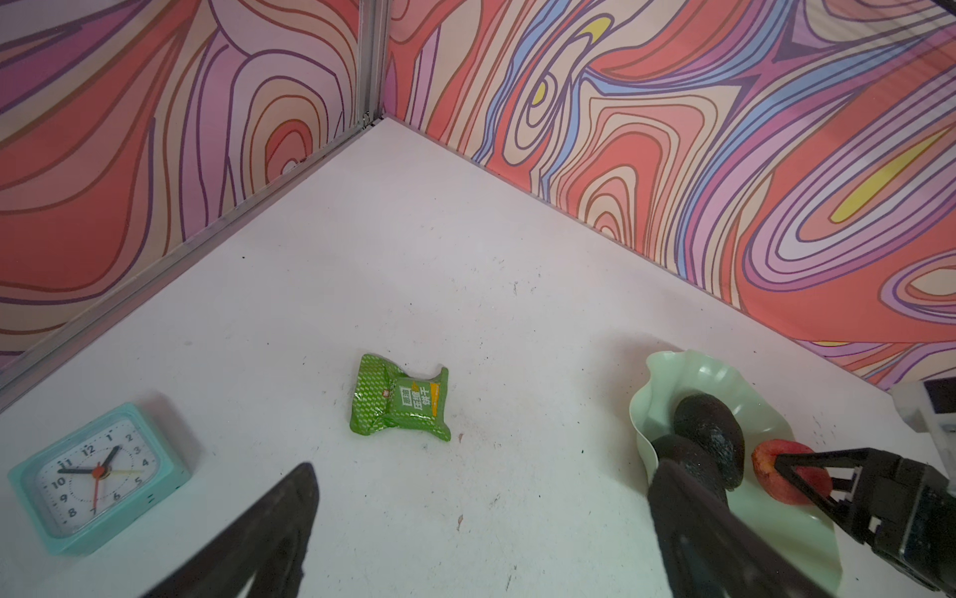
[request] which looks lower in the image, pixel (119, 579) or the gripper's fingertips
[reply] Pixel (119, 579).
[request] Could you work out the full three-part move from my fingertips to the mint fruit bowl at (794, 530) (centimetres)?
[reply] Right: 32.5 centimetres; down: 26.8 centimetres; forward: 13.9 centimetres.
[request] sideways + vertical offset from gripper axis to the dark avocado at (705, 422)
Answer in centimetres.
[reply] Right: 24.8 centimetres; down: 19.2 centimetres.
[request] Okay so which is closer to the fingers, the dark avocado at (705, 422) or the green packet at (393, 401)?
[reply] The green packet.
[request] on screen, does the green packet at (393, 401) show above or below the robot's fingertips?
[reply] Above.
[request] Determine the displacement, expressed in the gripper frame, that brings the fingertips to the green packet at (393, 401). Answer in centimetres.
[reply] Left: 7.5 centimetres; down: 12.6 centimetres; forward: 16.6 centimetres.
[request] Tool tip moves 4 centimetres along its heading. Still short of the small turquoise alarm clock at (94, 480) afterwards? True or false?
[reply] True.
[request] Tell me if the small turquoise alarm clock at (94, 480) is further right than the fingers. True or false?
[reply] False.
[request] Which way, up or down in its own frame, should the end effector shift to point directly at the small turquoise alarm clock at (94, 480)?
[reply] Down.
